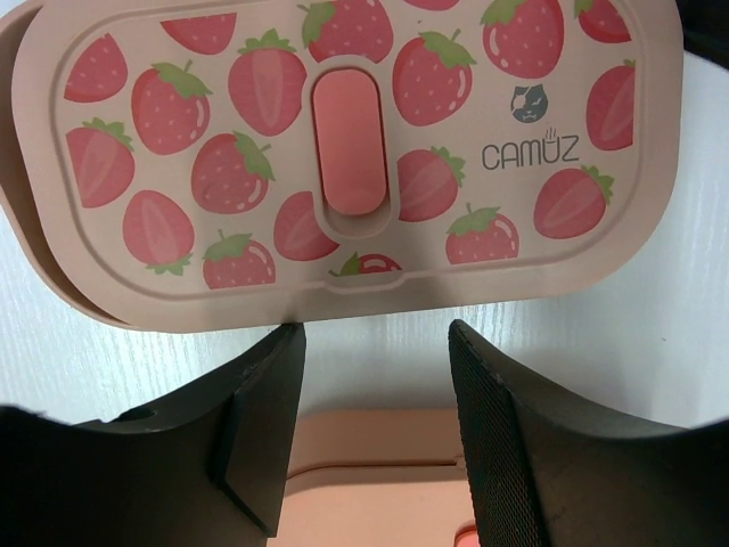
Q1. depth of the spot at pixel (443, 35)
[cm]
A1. roughly 11.6 cm

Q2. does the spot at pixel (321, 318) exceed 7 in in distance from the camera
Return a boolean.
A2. false

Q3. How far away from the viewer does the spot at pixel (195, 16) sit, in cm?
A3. roughly 11.6 cm

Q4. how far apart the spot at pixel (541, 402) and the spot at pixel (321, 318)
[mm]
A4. roughly 76 mm

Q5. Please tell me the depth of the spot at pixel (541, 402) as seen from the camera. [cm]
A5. roughly 8.0 cm

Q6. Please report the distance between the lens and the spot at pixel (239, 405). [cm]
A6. roughly 8.3 cm

